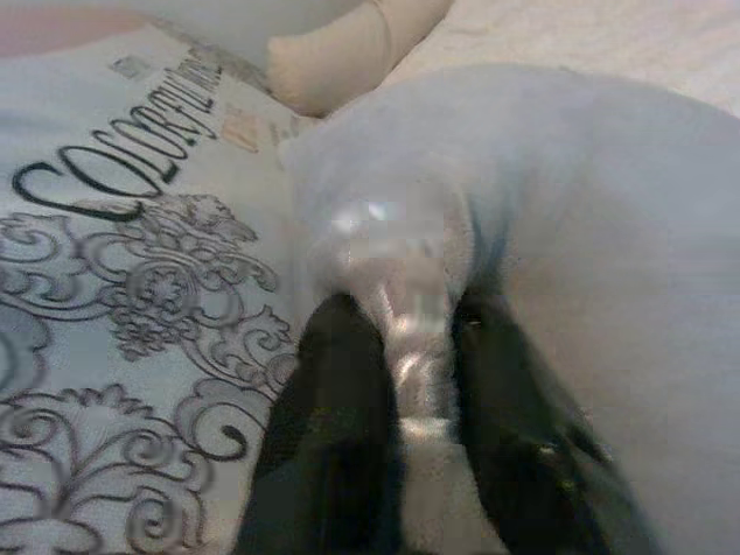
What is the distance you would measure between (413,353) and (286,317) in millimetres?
202

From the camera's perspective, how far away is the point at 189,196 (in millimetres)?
329

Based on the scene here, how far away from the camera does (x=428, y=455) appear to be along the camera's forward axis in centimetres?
6.8

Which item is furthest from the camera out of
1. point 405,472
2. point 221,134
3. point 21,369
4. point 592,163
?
point 221,134

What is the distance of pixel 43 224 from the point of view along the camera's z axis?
0.22 meters

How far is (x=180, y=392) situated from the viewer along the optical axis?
18.6 centimetres

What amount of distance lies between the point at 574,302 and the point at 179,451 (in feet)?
0.45

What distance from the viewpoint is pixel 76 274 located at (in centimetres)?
20.8

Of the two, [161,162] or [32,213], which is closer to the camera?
[32,213]

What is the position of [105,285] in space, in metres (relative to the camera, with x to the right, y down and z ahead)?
(-0.117, 0.004, 0.211)

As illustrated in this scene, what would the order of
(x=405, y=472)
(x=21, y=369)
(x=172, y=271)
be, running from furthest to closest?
(x=172, y=271) > (x=21, y=369) > (x=405, y=472)

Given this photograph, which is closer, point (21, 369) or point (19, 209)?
point (21, 369)

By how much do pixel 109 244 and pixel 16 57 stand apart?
0.26 metres

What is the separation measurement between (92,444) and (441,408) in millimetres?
131

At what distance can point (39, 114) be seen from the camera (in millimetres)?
317

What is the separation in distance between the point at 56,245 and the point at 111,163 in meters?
0.12

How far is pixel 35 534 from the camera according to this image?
12.4 cm

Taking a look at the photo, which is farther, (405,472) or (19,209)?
(19,209)

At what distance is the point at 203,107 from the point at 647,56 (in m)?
0.48

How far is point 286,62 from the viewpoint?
0.91 meters

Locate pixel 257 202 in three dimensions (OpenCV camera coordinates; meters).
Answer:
(-0.090, -0.060, 0.385)

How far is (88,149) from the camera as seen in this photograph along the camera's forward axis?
31.0 cm

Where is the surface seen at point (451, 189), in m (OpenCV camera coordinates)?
(0.016, -0.017, 0.094)
